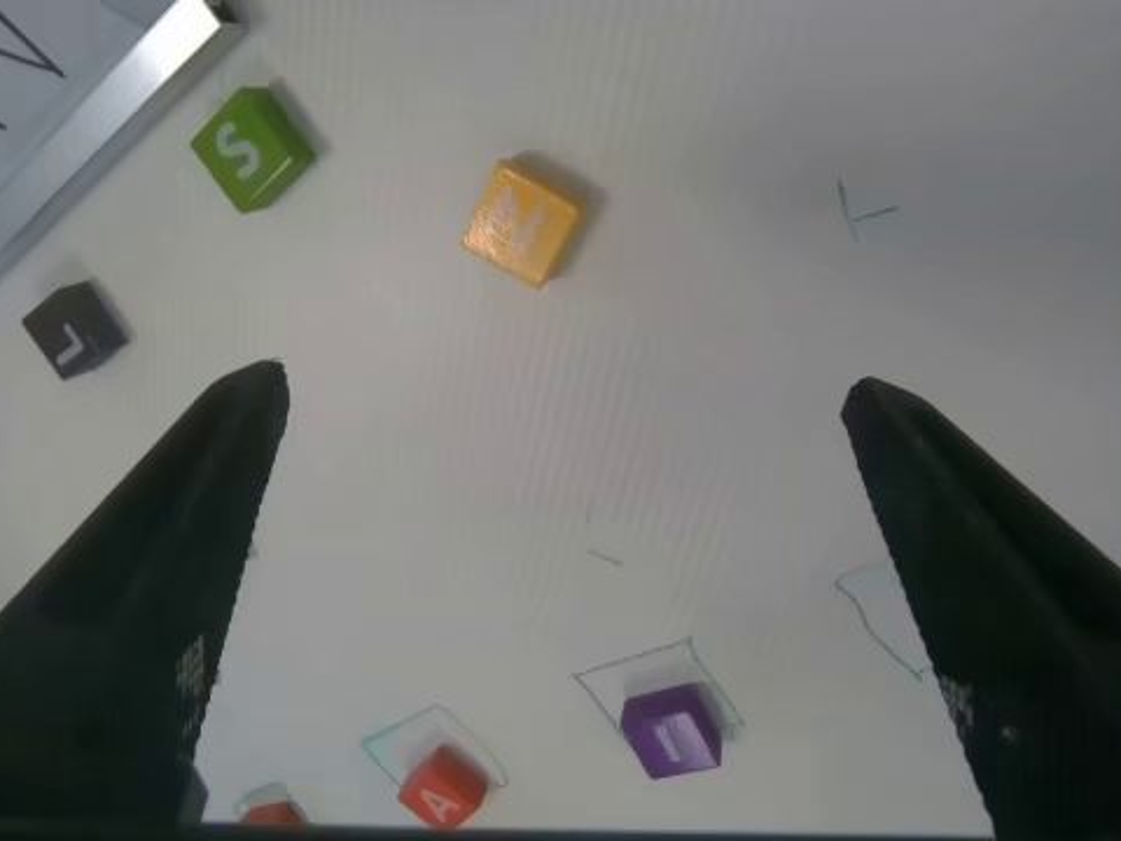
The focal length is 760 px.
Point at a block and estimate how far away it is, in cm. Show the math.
Position in the image: (669, 725)
Endpoints: (661, 690), (681, 772)
Size in the image = √((681 − 661)² + (772 − 690)²) = 84 px
Physical size ≈ 3.2 cm
Depth = focal length × physical size ÷ size in the image = 760 × 3.2 ÷ 84 = 29.0 cm
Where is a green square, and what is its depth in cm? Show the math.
Position in the image: (248, 143)
Endpoints: (217, 184), (287, 114)
Size in the image = √((287 − 217)² + (184 − 114)²) = 99 px
Physical size ≈ 3.4 cm
Depth = focal length × physical size ÷ size in the image = 760 × 3.4 ÷ 99 = 26.1 cm
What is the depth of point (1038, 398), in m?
0.225
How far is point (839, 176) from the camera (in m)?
0.219
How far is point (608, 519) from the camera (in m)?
0.281
